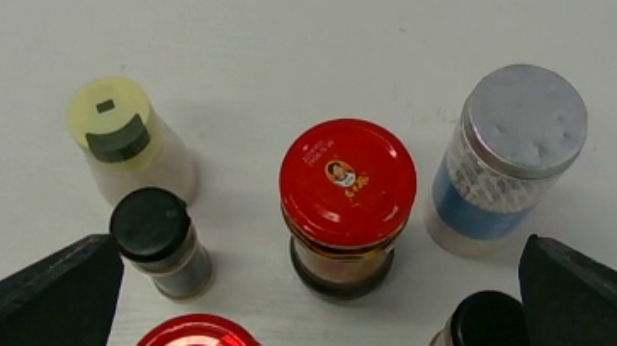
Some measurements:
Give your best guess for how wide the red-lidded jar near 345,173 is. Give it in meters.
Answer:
0.059 m.
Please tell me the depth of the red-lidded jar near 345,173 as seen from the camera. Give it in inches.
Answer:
12.5 in.
